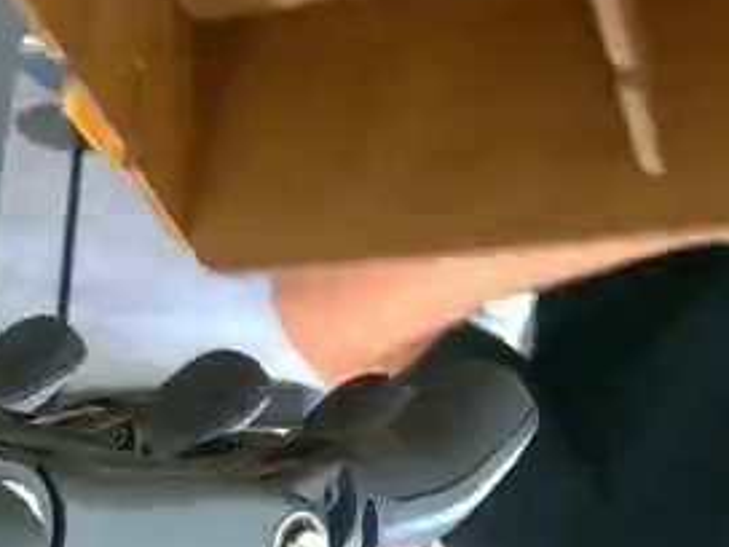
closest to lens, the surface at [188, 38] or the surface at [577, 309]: The surface at [188, 38].
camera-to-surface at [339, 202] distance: 0.244 m.
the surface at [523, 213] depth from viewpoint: 0.231 m.
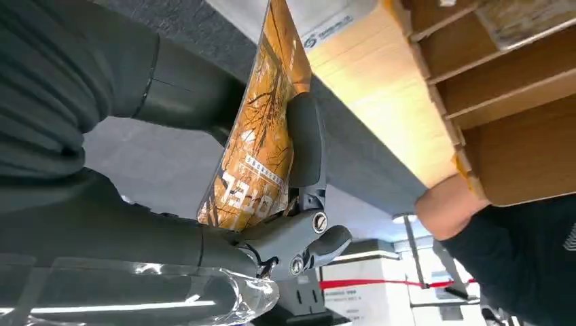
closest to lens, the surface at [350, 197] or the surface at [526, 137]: The surface at [526, 137].
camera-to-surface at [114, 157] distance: 1.973 m.
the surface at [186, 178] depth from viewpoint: 2.375 m.
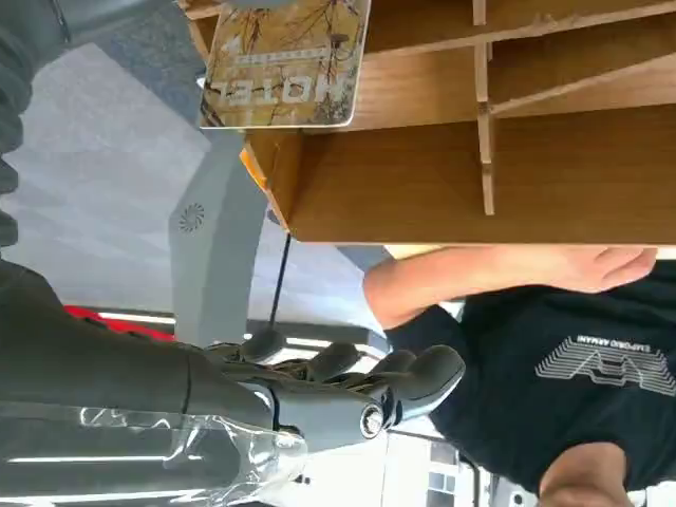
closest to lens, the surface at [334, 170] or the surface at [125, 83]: The surface at [334, 170].
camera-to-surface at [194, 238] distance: 1.290 m.
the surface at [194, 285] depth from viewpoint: 1.232 m.
